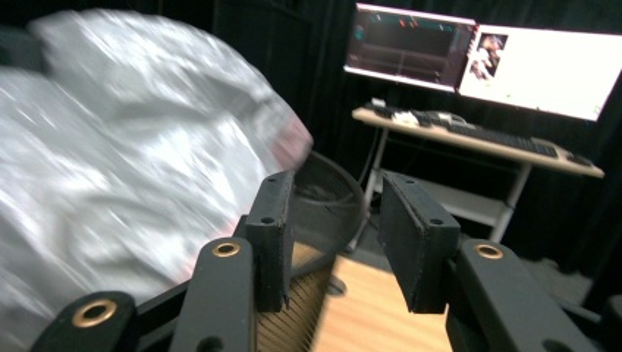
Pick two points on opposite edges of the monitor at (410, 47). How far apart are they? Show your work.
Physical size: about 59.7 cm
Opposite edges: (349, 37), (465, 56)
Size in the image = sqrt((465 - 349)^2 + (56 - 37)^2) = 118 px
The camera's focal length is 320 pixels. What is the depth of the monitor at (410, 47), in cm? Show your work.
Depth = focal length * physical size / size in the image = 320 * 59.7 / 118 = 161.9 cm
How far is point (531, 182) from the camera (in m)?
1.791
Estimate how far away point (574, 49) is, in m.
1.345
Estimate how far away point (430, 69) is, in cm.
164.3
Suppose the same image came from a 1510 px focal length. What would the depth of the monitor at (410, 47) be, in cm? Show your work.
Depth = focal length * physical size / size in the image = 1510 * 59.7 / 118 = 764.0 cm
